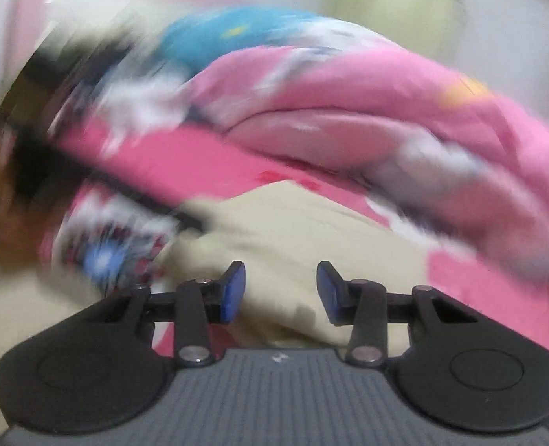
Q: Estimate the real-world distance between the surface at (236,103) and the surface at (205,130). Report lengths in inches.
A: About 4.8 inches
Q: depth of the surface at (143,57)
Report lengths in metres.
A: About 0.768 metres
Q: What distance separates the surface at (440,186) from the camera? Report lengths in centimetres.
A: About 45.5 centimetres
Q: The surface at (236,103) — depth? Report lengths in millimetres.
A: About 609 millimetres
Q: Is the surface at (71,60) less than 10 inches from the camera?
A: No
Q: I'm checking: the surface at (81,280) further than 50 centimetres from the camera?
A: No
